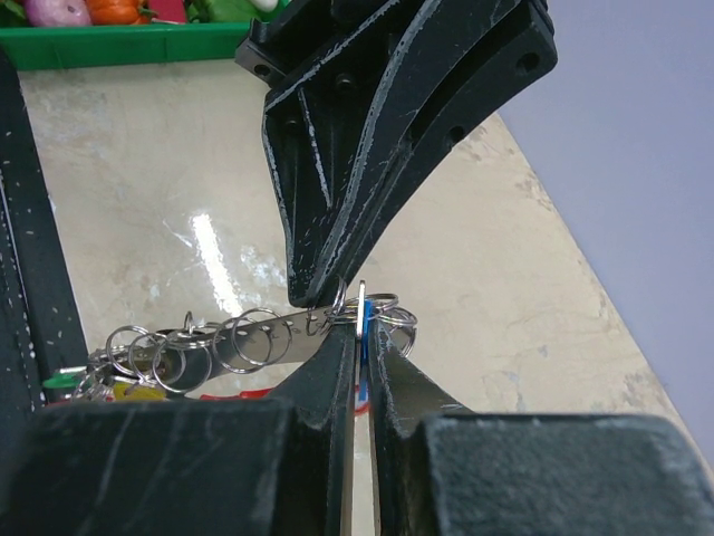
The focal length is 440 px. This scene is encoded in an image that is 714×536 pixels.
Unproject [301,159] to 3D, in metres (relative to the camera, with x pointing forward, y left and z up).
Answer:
(0.173, 0.025, 0.045)

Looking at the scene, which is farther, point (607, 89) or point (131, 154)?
point (607, 89)

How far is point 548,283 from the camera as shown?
66.9 cm

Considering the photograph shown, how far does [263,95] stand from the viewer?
2.061 ft

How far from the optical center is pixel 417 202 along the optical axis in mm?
645

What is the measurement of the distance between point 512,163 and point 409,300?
34.7cm

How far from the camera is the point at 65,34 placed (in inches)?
19.23

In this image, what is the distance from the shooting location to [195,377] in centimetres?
17.5

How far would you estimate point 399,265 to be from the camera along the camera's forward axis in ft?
1.939

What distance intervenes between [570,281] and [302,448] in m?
0.721

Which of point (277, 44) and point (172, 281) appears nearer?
point (277, 44)

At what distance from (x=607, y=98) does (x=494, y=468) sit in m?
0.744

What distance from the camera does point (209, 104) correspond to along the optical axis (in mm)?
590

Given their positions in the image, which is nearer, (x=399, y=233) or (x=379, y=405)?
(x=379, y=405)

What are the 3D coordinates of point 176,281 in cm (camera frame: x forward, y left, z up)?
(48.3, 20.9, -0.8)

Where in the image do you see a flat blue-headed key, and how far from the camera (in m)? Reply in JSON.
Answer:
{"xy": [362, 308], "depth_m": 0.140}

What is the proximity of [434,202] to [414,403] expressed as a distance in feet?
1.969

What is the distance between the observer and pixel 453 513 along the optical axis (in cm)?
3.0
